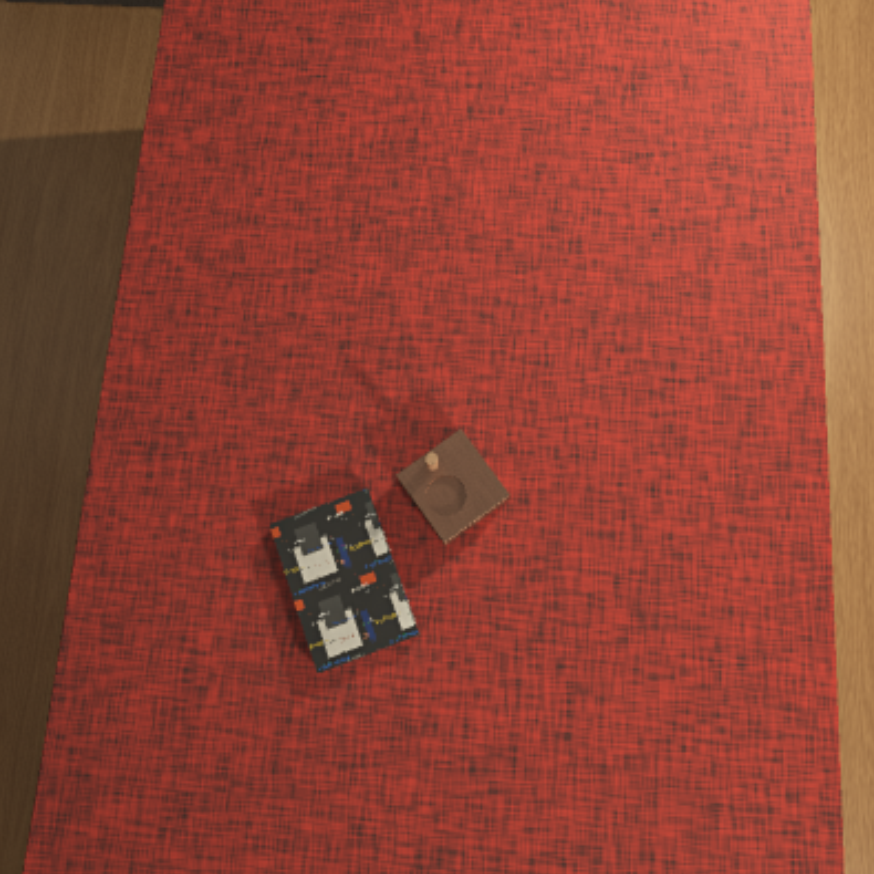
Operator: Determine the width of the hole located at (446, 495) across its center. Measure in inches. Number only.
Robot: 1.8
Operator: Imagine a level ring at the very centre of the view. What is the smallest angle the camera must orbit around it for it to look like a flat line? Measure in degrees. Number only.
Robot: 78
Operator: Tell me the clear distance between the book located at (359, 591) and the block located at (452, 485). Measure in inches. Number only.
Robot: 1.4
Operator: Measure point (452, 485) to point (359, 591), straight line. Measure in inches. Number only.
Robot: 6.1
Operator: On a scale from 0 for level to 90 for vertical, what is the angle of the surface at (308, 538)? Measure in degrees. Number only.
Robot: 0
